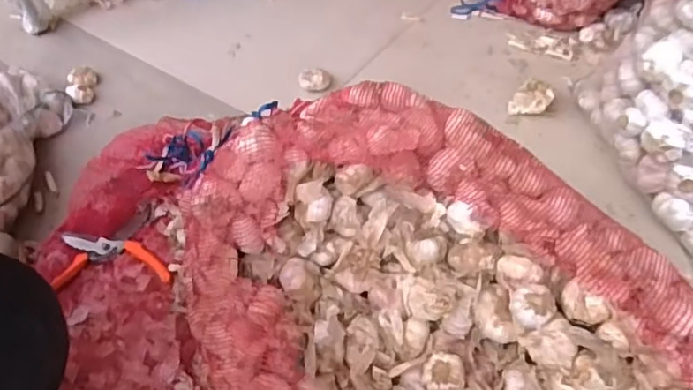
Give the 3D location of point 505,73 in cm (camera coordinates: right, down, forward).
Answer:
(30.1, -23.1, 114.4)

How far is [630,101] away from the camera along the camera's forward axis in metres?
0.908

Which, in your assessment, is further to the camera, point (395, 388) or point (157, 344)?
point (157, 344)

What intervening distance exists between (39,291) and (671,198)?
2.695 feet

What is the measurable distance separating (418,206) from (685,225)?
0.433m

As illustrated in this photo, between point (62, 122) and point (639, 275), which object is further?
point (62, 122)

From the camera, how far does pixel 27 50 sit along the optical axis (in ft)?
4.186

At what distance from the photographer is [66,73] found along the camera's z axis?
119.8 cm

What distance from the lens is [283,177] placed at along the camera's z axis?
707mm

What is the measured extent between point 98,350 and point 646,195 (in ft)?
2.647

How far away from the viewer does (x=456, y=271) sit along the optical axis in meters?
0.653

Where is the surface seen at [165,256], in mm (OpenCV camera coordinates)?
(-265, 89, 866)

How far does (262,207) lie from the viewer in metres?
0.712

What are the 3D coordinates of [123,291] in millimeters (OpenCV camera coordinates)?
(-317, 137, 837)

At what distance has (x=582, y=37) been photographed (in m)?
1.177

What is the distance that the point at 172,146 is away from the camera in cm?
93.3

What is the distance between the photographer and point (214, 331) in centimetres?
66.1

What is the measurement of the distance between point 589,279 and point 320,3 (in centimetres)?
95.5

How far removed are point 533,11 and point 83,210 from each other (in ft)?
2.958

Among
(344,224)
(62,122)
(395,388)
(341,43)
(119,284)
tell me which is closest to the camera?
(395,388)

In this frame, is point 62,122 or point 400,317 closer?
point 400,317

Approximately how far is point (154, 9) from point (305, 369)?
105.7cm

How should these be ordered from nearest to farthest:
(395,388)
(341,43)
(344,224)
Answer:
(395,388) < (344,224) < (341,43)
